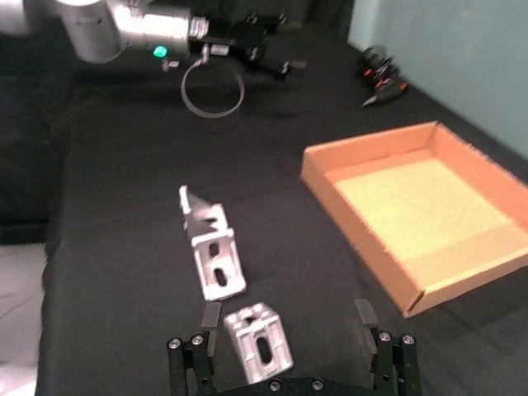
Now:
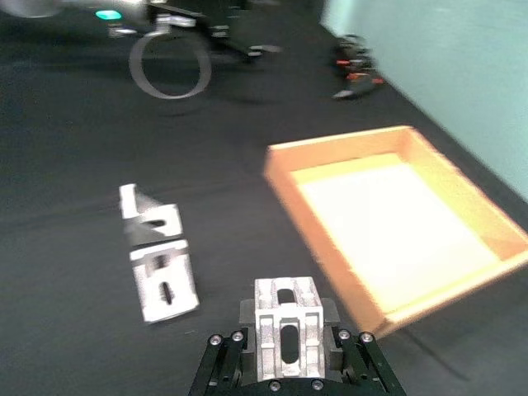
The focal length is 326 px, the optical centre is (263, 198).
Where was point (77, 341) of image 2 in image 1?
[151, 315]
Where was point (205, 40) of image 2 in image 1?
[240, 64]
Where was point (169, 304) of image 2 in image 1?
[222, 286]
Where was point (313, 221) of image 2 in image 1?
[348, 211]
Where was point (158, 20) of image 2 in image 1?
[199, 51]
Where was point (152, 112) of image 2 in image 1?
[198, 130]
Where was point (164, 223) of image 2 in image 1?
[216, 219]
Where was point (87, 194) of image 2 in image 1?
[150, 200]
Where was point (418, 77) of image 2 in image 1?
[449, 79]
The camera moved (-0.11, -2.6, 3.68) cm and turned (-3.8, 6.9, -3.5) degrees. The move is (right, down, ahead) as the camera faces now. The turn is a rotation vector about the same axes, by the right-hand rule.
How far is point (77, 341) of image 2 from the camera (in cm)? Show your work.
Same point in image 1: (151, 315)
Lens distortion: small
Without the rotation = (151, 315) rotated by (3.8, -6.9, 3.5) degrees = (101, 288)
Disparity in y = 288 − 341 = -53 px
Pixels from centre = 288 − 198 = 90 px
Depth = (focal length × move down − pixels from centre × move ahead) / disparity = (326 × (-2.6) − 90 × 3.68) / (-53) = (-847.6 − 331.2) / (-53) = -1178.8 / (-53) = 22.2 cm
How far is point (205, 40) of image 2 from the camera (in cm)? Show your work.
Same point in image 1: (240, 64)
Lens distortion: small
Without the rotation = (240, 64) rotated by (3.8, -6.9, 3.5) degrees = (208, 33)
Disparity in y = 33 − 40 = -7 px, too small to triangulate
Estimated depth ≈ 36.4 cm
